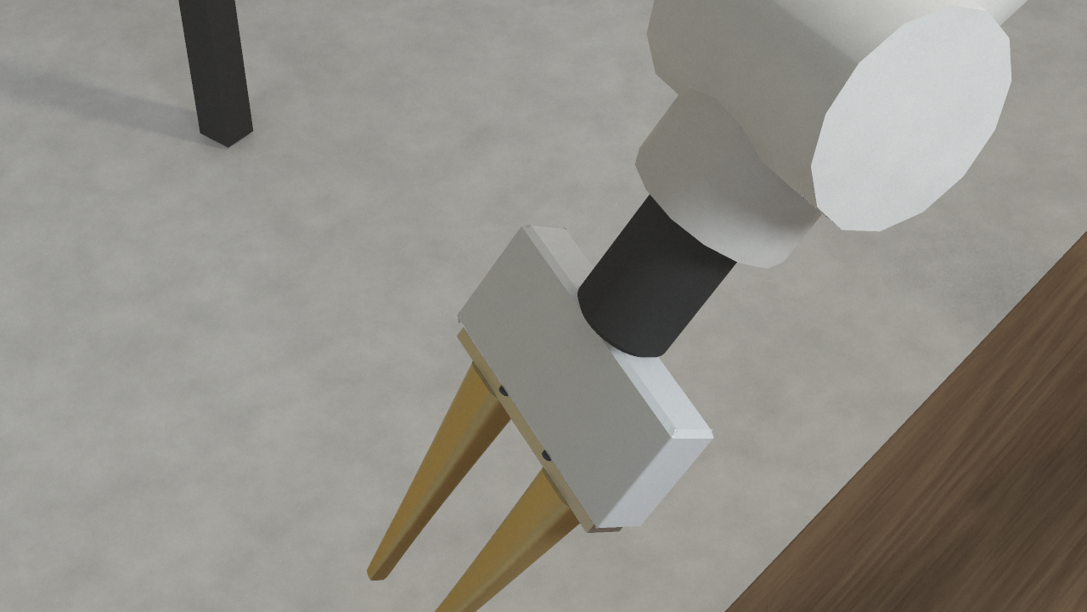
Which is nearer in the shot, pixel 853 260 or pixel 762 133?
pixel 762 133

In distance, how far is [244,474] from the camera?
81.35 inches

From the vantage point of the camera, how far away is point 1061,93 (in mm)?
2519

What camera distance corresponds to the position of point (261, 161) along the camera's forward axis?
245.2 centimetres

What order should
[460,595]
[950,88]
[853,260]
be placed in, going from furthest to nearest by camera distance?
[853,260], [460,595], [950,88]

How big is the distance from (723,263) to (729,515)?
1284mm

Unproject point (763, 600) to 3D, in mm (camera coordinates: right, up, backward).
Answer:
(117, -157, -1113)

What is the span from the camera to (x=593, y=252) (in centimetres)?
231.2

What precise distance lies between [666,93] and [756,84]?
6.093 ft

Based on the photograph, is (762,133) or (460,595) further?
(460,595)

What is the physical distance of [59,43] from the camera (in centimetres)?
264.9

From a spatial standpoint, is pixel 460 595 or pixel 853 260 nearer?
pixel 460 595

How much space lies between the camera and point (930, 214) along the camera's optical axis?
234.9 cm

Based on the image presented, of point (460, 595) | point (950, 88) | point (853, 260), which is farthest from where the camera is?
point (853, 260)

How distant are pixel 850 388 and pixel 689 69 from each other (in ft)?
4.767

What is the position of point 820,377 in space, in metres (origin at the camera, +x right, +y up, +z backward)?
(0.286, -0.074, -2.152)

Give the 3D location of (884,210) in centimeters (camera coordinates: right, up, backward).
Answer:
(11.6, 3.3, -71.2)

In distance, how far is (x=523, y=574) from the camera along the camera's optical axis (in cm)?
196.0

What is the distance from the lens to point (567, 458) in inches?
30.83

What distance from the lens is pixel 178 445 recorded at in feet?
6.887

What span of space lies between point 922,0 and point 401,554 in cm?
33.2

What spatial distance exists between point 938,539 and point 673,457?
16.74 inches

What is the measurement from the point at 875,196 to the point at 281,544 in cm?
136.6
